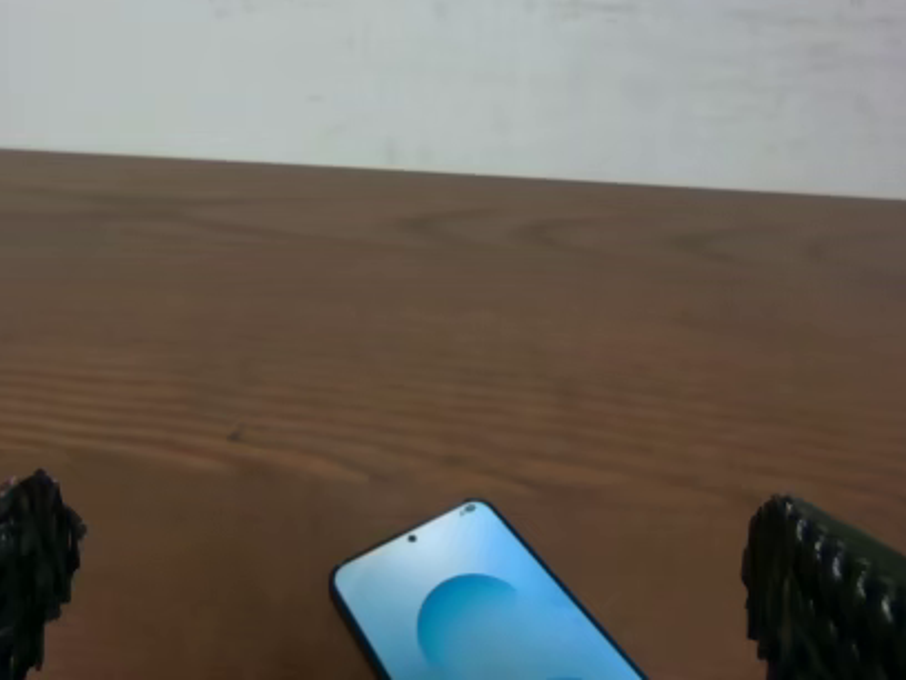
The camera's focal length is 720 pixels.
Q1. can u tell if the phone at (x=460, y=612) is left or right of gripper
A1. right

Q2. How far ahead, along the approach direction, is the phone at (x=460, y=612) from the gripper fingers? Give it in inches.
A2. 4.3 inches

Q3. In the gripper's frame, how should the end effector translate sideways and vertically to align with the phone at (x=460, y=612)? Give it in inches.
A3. 0.8 inches to the right, 5.8 inches down

